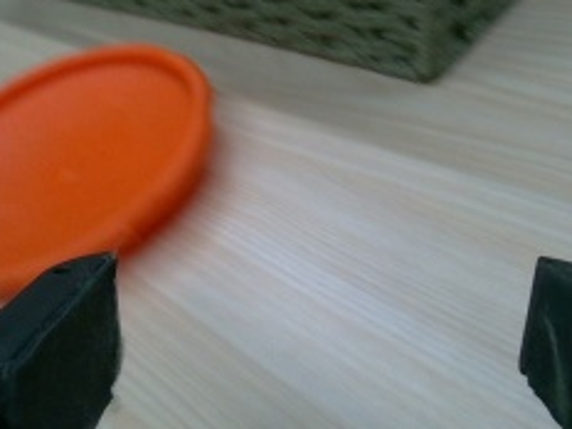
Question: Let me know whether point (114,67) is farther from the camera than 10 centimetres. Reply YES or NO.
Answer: YES

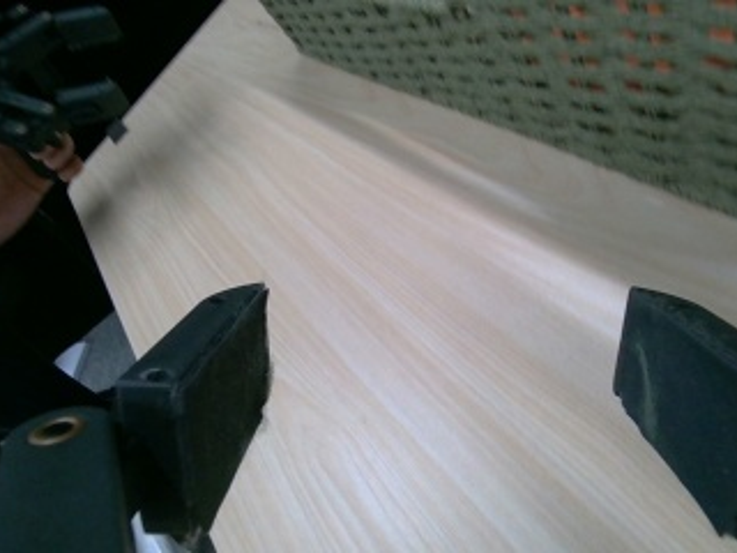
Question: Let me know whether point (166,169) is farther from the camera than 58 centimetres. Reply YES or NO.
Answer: NO

